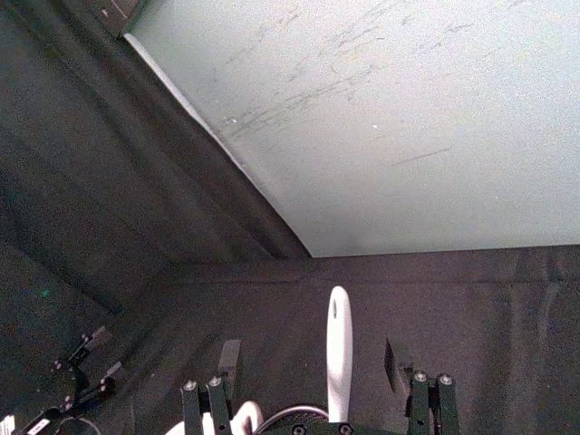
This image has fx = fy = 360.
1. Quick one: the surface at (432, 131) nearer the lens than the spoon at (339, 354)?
No.
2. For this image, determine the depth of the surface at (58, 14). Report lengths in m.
About 0.765 m.
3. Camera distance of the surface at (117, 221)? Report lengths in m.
0.887 m.
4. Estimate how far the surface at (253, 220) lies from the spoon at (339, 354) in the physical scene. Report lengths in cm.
Best guess: 85.3 cm.
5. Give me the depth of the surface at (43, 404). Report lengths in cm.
43.1 cm from the camera.
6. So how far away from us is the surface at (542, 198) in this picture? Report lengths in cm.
About 61.8 cm.
